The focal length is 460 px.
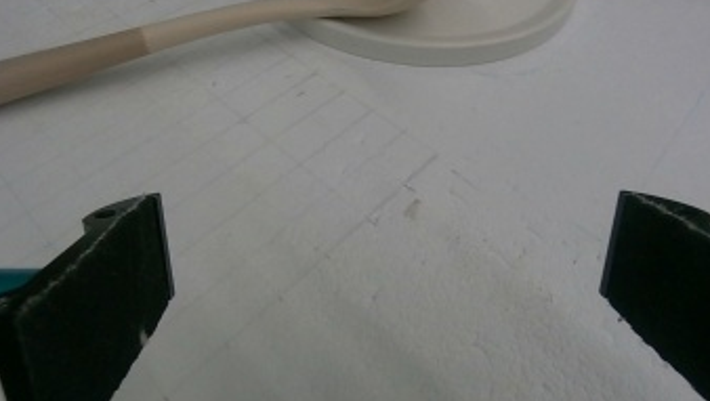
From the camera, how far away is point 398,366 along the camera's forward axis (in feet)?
0.494

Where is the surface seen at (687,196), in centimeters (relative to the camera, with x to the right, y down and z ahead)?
(14.2, -0.2, 20.0)

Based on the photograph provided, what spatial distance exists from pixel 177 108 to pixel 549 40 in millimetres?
206

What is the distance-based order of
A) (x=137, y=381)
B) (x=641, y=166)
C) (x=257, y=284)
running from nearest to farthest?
1. (x=137, y=381)
2. (x=257, y=284)
3. (x=641, y=166)

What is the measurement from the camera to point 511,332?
16.0 cm

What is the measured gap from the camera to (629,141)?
0.712 ft

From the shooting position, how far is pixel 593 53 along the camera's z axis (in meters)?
0.256

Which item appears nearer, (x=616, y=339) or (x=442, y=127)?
(x=616, y=339)

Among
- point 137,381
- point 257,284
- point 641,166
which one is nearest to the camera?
point 137,381

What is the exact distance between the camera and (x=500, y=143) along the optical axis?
0.694ft

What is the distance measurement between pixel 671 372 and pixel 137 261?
0.551 ft

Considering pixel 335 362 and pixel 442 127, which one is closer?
pixel 335 362

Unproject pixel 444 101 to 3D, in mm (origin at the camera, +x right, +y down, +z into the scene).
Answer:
(44, -49, 226)

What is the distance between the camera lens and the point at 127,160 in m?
0.194

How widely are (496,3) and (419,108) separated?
0.311 feet

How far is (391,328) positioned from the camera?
6.21 inches

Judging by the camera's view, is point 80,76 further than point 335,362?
Yes

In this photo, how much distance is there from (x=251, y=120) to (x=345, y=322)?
106 mm

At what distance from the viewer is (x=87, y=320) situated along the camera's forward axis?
63mm

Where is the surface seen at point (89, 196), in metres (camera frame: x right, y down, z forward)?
(-0.109, -0.002, 0.183)

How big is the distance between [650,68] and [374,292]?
0.205 metres

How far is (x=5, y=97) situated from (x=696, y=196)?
0.312m

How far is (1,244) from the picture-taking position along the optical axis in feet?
0.549
